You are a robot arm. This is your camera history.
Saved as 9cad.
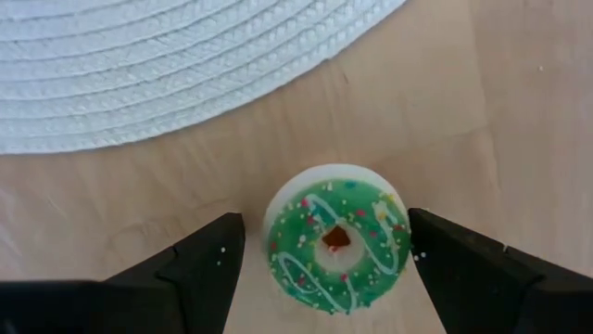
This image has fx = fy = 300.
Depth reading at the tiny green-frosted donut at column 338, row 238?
9.2 cm, roughly.
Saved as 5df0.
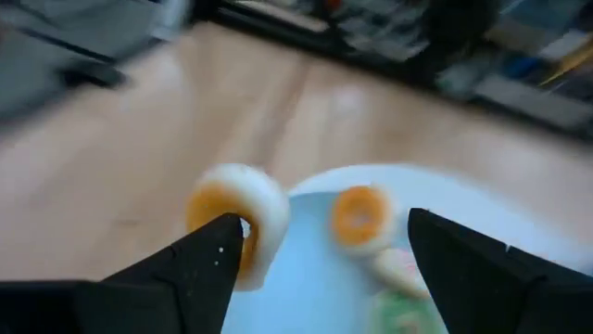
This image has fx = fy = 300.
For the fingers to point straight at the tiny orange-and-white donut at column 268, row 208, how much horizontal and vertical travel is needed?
Move 2.1 cm left and 0.4 cm up.
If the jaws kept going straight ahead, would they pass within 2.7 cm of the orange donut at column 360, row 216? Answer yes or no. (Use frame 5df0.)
No.
